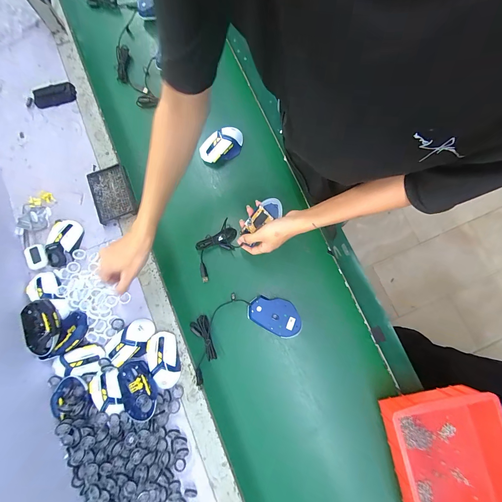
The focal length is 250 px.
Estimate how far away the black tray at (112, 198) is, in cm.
64.9
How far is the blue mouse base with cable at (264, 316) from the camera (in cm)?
56.9
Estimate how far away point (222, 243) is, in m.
0.598
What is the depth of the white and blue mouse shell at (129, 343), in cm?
57.1
